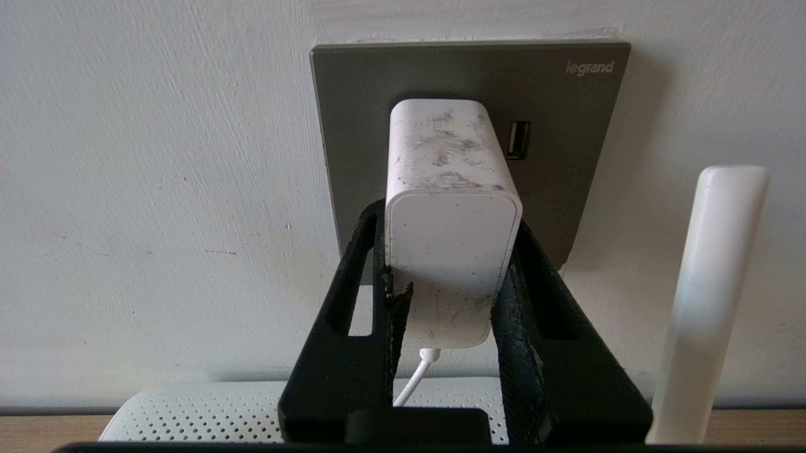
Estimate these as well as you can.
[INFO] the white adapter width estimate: 3 centimetres
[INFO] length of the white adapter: 7 centimetres
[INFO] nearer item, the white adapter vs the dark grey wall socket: the white adapter
